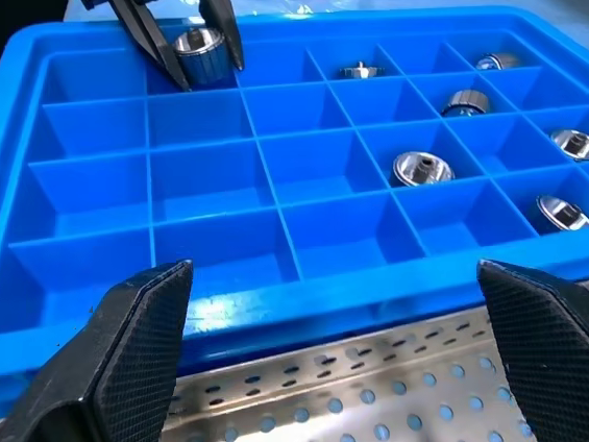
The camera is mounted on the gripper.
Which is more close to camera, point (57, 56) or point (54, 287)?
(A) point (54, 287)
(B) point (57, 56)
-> A
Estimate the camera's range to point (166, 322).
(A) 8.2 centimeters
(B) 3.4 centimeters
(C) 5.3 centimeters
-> A
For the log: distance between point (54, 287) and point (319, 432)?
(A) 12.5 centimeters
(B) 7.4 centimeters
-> A
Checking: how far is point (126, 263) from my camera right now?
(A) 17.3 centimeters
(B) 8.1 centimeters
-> A
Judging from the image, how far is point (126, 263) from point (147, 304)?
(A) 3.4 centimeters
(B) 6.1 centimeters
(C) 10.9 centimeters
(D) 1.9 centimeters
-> C
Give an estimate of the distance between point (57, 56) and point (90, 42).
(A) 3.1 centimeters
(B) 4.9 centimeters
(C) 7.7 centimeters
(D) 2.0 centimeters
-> D
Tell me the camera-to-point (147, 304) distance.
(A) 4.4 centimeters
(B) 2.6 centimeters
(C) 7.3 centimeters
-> C
